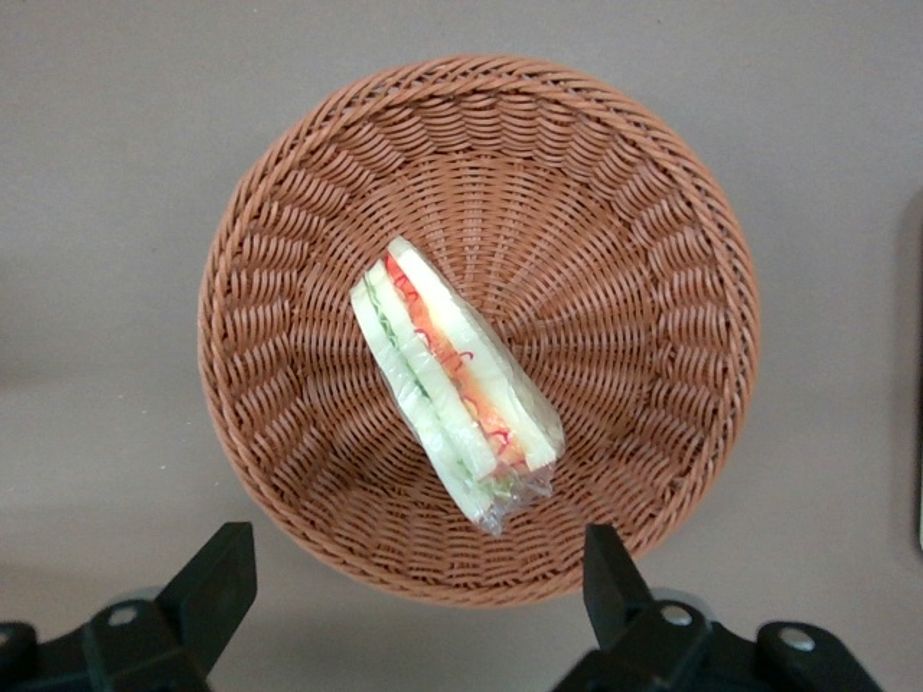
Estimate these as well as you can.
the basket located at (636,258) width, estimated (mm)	290
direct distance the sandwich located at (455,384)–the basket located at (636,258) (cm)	14.3
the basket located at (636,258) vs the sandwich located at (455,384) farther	basket
